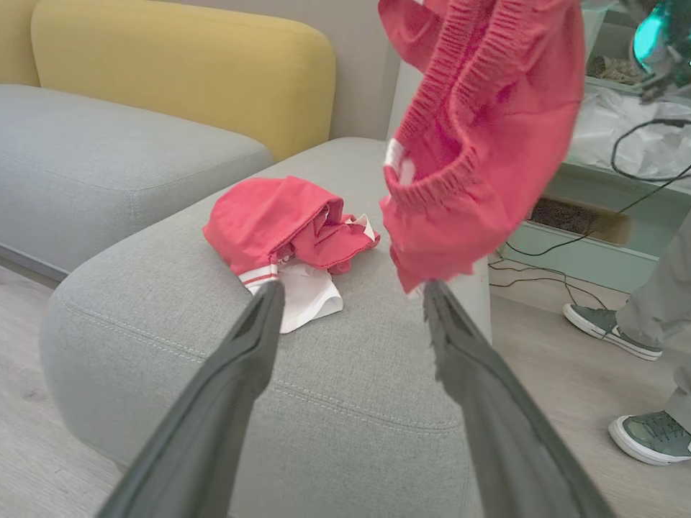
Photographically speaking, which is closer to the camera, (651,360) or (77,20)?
(651,360)

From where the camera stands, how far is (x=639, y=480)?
2.128 feet

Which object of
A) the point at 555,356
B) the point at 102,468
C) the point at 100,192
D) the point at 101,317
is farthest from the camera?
the point at 555,356

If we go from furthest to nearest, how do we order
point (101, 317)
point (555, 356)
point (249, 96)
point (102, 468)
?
point (249, 96) → point (555, 356) → point (102, 468) → point (101, 317)

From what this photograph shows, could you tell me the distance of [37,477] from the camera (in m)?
0.543

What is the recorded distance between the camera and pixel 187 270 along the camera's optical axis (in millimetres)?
446

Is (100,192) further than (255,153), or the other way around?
(255,153)

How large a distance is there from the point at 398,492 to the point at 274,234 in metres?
0.290

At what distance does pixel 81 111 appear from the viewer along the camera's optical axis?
38.85 inches

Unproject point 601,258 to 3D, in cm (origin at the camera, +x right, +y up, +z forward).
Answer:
(95.7, 0.1, 126.0)

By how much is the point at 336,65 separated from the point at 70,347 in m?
1.161

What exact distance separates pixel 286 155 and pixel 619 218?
3.997ft

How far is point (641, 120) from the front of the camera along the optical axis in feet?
3.438

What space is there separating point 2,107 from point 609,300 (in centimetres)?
198.3

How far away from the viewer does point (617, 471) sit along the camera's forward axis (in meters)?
0.663

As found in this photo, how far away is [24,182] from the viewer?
73.3 centimetres

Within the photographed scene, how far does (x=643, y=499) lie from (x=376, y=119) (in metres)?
1.243

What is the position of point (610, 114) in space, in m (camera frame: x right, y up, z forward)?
(0.866, 0.473, 1.073)

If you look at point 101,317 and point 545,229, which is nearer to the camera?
point 101,317

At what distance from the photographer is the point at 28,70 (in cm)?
133.5

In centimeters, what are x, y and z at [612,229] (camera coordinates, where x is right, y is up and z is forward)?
(99.6, 11.1, 124.7)

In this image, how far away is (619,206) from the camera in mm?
1210

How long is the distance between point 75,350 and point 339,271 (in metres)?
0.315
